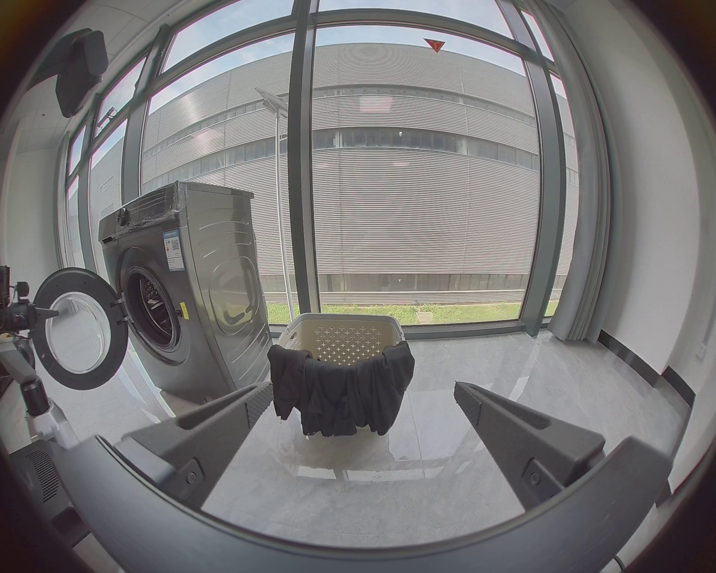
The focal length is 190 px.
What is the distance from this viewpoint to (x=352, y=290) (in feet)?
3.563

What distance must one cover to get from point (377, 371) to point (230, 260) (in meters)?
0.587

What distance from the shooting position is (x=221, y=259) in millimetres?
539

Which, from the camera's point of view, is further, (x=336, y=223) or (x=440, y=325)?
(x=440, y=325)

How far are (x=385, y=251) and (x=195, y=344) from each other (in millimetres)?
918

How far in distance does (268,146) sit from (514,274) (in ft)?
5.342

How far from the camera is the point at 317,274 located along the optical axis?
3.475 feet

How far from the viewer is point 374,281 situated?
1.062 meters

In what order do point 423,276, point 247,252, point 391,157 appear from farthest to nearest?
point 423,276
point 391,157
point 247,252

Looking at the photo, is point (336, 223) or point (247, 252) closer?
point (247, 252)

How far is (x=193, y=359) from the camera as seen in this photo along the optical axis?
502 mm

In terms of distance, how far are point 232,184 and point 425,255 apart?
45.03 inches

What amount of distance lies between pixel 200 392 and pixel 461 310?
1.394 metres

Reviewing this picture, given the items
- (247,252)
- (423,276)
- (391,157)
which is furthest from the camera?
(423,276)

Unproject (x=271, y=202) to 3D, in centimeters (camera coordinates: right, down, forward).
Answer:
(-45.8, -43.7, 91.0)

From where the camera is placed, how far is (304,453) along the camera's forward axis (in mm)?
502

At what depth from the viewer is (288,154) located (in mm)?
743

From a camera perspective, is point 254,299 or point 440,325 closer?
point 254,299

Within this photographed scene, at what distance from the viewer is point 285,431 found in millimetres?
573

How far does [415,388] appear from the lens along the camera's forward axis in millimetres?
764

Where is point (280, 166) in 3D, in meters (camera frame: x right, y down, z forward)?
(-0.399, -0.606, 0.843)

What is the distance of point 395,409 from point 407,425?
232 mm

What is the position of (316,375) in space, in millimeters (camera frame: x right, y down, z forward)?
(-110, 232, 470)
